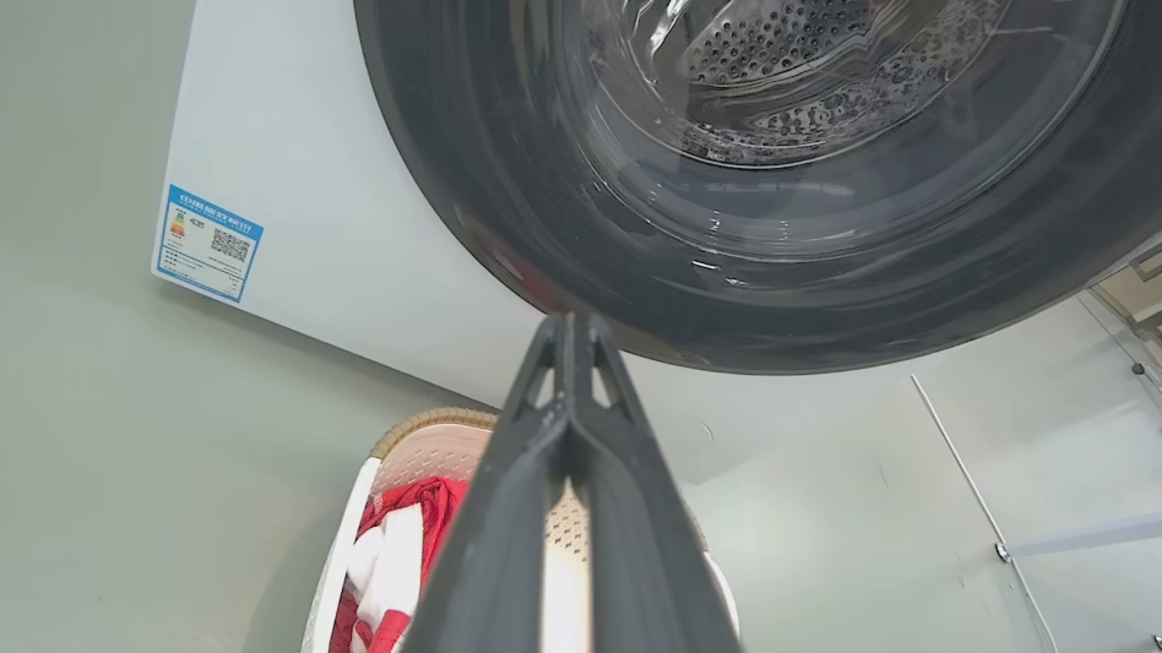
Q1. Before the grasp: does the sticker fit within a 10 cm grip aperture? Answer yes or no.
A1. Yes.

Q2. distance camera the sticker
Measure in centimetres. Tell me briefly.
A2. Depth: 49.4 cm.

